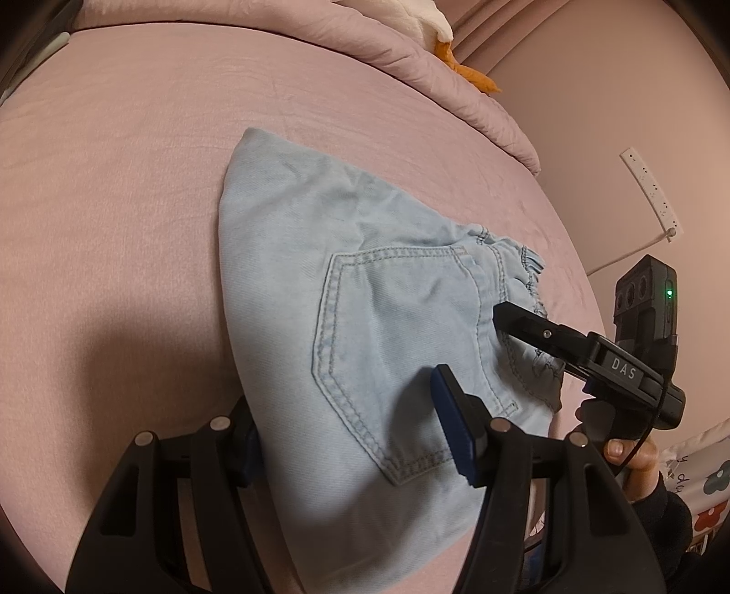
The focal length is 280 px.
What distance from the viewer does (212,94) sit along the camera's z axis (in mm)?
149

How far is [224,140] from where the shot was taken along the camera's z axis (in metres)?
0.14

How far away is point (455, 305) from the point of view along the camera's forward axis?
0.14 metres

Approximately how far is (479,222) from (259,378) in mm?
274

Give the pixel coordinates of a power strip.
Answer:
(647, 192)

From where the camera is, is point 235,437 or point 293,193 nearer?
point 235,437

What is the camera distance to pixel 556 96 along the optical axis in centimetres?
83.0

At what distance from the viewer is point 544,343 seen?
0.14 metres

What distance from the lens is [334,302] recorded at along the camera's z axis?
10.8cm

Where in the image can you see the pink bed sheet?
(114, 205)

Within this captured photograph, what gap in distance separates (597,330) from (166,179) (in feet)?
2.43

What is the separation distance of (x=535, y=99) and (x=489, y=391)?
150.7cm

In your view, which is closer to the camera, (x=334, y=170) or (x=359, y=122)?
(x=334, y=170)

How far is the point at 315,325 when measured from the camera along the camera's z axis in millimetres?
101

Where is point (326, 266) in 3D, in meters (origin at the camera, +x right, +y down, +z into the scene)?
(-0.016, -0.013, 0.113)

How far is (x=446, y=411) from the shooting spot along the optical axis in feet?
0.31

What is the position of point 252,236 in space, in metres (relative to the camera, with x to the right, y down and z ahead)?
(-0.045, -0.024, 0.102)

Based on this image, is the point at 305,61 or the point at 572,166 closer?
the point at 305,61

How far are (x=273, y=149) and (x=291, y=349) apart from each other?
9.7 cm
